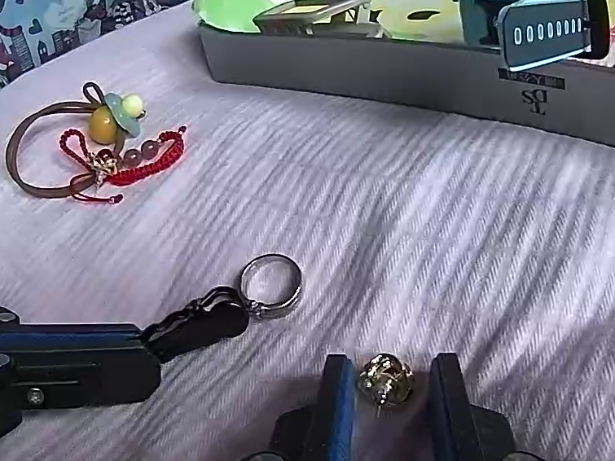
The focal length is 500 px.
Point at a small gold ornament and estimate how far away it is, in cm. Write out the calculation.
Position in the image: (384, 379)
Edges: (364, 364), (409, 398)
Apparent span = √((409 − 364)² + (398 − 364)²) = 56 px
Actual span ≈ 1.3 cm
Depth = focal length × actual span / apparent span = 500 × 1.3 / 56 = 11.6 cm
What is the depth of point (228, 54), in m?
0.230
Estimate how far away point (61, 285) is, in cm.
14.0
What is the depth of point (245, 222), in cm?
15.9
